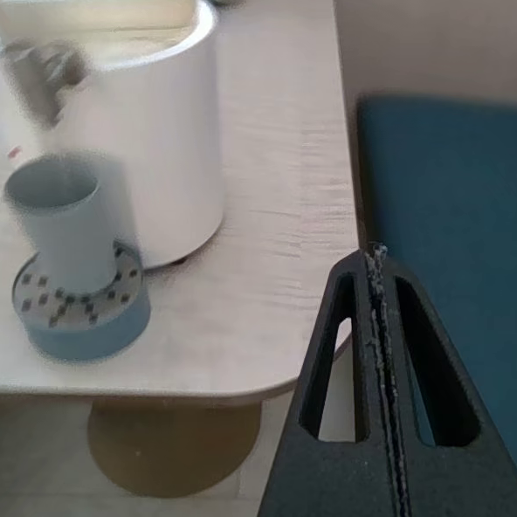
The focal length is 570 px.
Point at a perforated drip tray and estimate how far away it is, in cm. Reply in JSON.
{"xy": [81, 324], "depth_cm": 50.5}
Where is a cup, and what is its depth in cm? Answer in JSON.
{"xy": [77, 241], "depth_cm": 47.5}
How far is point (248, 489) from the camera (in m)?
1.23
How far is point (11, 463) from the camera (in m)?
1.22
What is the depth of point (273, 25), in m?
1.09
